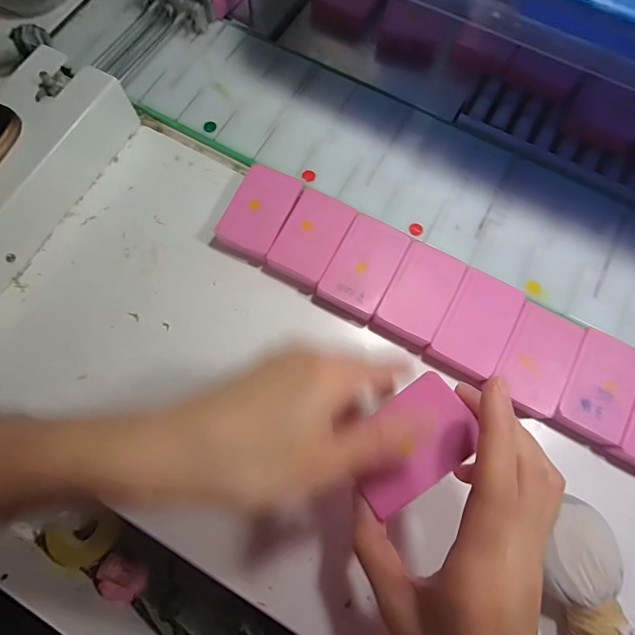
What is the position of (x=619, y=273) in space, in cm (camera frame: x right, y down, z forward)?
(22.8, -3.3, 28.9)

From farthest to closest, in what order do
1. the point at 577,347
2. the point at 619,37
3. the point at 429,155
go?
1. the point at 429,155
2. the point at 577,347
3. the point at 619,37

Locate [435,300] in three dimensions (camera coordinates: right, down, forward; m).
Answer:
(0.083, -0.012, 0.270)

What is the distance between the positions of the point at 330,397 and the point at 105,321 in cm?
19.9

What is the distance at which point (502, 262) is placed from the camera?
11.41 inches

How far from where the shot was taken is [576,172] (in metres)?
0.322

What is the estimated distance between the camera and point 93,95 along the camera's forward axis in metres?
0.283

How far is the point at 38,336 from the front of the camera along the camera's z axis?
276 millimetres

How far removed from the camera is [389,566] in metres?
0.177

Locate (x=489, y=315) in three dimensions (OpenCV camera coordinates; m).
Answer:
(0.120, -0.001, 0.267)

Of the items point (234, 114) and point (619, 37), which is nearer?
point (619, 37)

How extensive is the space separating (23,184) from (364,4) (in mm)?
327

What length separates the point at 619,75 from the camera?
228 mm

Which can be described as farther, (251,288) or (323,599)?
(251,288)

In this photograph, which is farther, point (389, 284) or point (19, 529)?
point (19, 529)

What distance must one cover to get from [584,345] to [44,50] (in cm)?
45.4

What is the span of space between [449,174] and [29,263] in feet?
1.108

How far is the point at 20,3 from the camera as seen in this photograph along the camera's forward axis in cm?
35.7

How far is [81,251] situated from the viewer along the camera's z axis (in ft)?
0.972

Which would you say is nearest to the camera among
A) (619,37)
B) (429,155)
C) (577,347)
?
(619,37)

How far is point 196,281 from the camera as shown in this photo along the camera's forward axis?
291 mm

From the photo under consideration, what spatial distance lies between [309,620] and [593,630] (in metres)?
0.158

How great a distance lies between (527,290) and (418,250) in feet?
0.287
